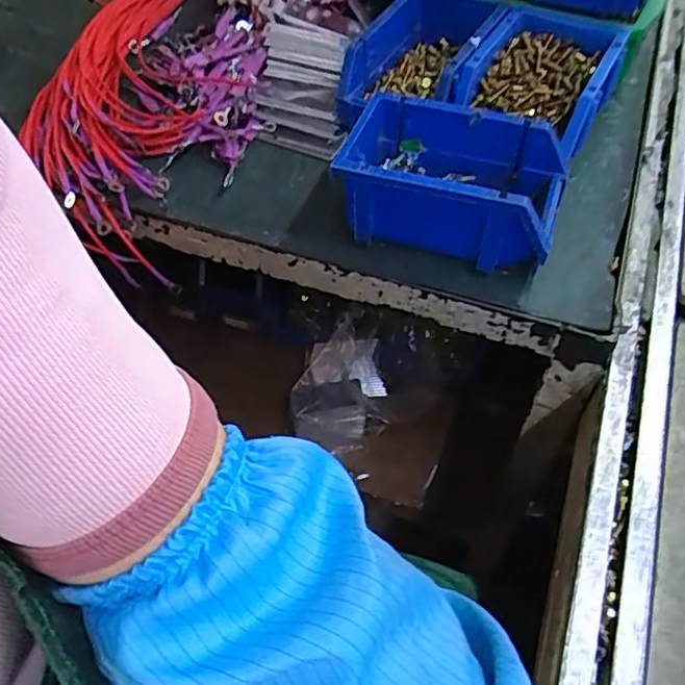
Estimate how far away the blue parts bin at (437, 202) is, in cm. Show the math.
Edges: (334, 156), (558, 211)
Real size: about 17.6 cm
Size in pixels = sqrt((558 - 334)^2 + (211 - 156)^2) = 231 px
Focal length: about 610 px
Distance = focal length * real size / size in pixels = 610 * 17.6 / 231 = 46.5 cm
